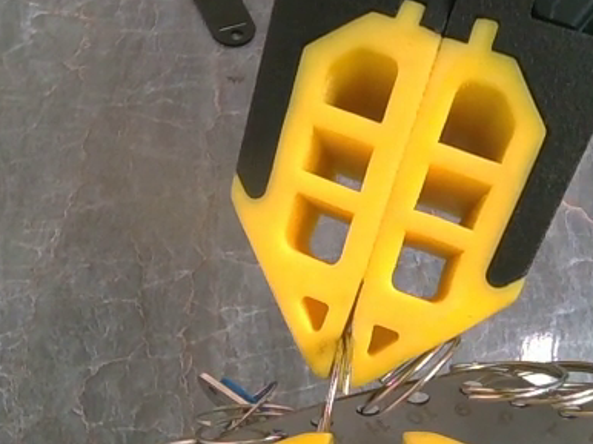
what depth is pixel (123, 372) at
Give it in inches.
About 9.1 in.

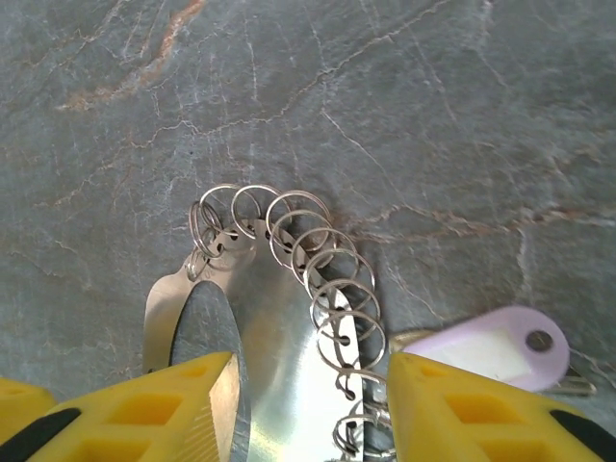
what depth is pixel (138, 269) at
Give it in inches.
About 7.4 in.

